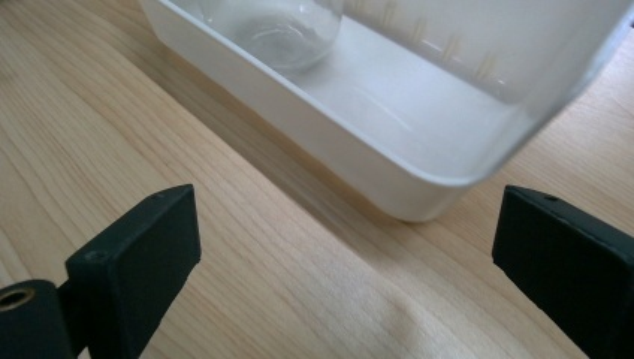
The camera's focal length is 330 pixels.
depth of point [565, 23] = 170 mm
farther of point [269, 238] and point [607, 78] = point [607, 78]
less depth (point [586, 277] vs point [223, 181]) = point [586, 277]
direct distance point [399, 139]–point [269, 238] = 91 mm
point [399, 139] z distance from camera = 184 mm
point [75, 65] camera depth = 207 mm
